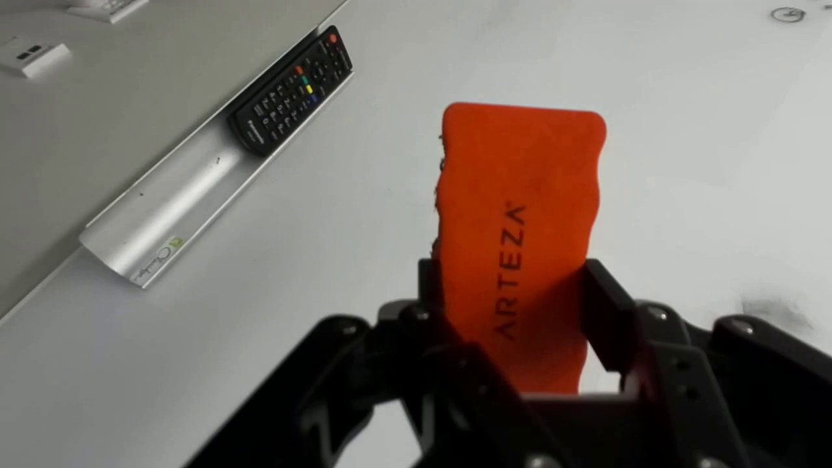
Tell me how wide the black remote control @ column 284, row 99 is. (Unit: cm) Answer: about 5.6 cm
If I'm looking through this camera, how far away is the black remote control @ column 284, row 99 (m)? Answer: about 0.470 m
